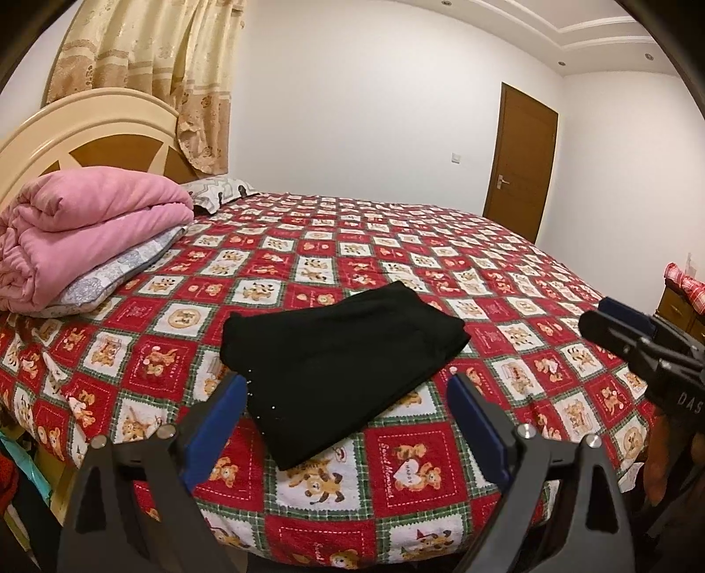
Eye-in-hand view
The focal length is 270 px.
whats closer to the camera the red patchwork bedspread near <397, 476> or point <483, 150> Between the red patchwork bedspread near <397, 476> and point <483, 150>, the one more in the foreground is the red patchwork bedspread near <397, 476>.
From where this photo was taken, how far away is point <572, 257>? From where the picture was taken, point <572, 257> is about 209.1 cm away.
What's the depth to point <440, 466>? In camera coordinates, point <440, 466> has a depth of 21.7 cm.
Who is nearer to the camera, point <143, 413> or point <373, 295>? Comparing point <143, 413> with point <373, 295>, the nearer to the camera is point <143, 413>.
